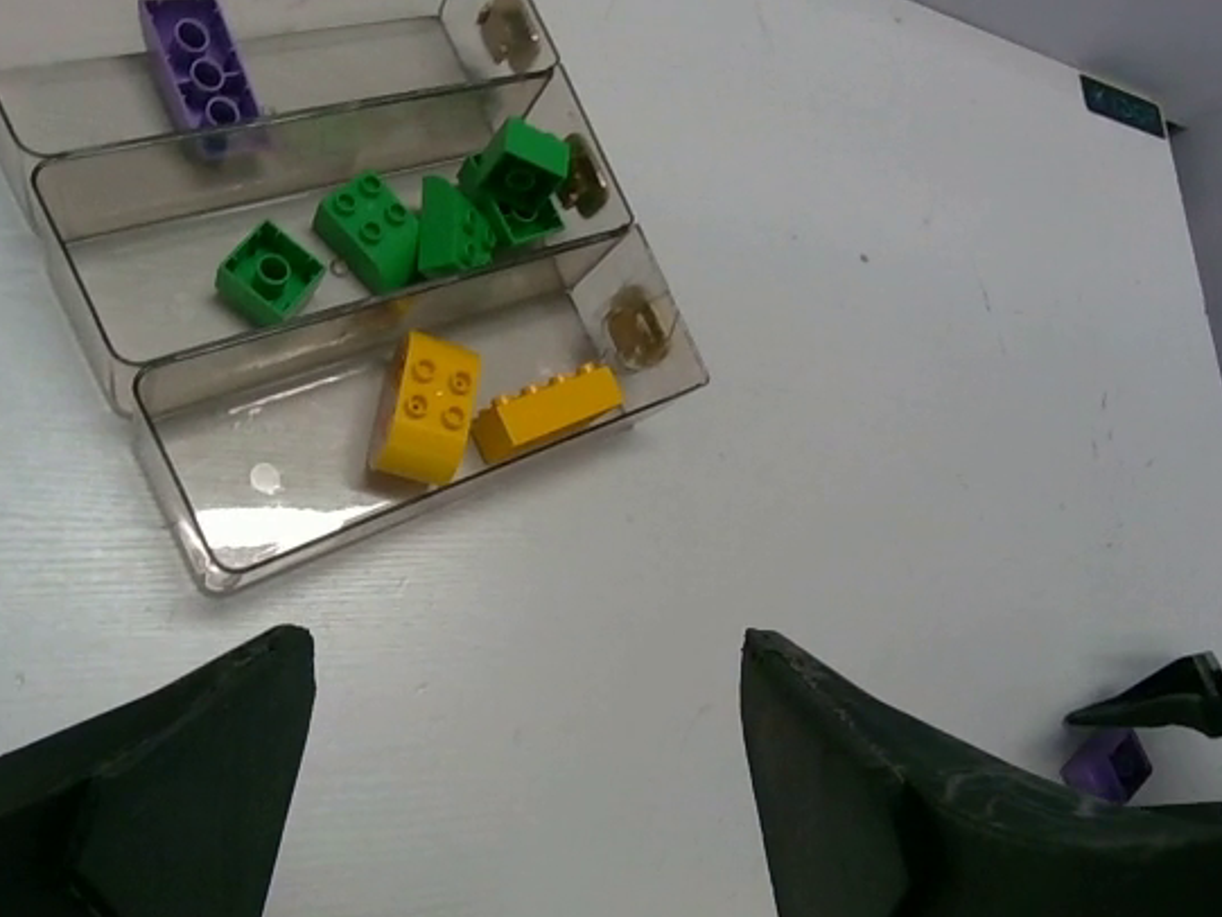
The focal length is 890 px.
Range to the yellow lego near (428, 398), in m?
0.365 m.
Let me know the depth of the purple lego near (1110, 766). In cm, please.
53.4 cm.
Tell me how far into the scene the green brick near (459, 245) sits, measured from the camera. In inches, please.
15.5 in.
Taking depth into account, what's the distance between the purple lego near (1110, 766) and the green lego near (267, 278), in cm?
54.6 cm.
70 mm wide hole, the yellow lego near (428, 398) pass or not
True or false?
True.
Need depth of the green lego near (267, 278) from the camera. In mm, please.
377 mm.
